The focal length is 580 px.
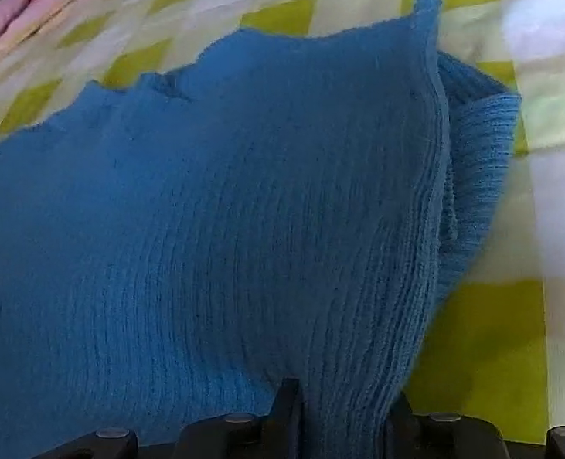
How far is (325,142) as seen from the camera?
0.582ft

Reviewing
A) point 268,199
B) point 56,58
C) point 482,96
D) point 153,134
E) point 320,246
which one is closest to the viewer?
point 320,246

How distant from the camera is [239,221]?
6.77 inches

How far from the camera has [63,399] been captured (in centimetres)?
17.3

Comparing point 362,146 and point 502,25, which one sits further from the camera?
point 502,25

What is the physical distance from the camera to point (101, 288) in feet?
0.618

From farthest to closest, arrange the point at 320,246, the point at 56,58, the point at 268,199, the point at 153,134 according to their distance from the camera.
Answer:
the point at 56,58, the point at 153,134, the point at 268,199, the point at 320,246

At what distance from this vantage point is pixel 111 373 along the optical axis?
16.9 cm

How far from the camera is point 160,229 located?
0.189 meters

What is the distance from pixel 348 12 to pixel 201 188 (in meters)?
0.180

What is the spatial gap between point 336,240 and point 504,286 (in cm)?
6.6

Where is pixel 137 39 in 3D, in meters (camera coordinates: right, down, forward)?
(-0.116, -0.150, 0.430)

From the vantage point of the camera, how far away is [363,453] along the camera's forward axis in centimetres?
11.0

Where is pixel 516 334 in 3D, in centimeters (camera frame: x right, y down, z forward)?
(7.1, 3.2, 16.4)

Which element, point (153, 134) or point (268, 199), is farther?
point (153, 134)

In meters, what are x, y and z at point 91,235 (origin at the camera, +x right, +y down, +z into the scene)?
(-0.072, 0.002, 0.209)

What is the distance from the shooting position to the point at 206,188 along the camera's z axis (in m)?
0.190

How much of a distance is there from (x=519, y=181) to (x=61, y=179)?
0.194 m

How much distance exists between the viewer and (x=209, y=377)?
0.153m

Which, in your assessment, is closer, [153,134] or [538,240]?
[538,240]

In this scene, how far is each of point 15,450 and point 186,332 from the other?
79 millimetres

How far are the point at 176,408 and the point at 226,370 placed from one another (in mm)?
19

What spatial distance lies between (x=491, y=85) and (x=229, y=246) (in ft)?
0.404
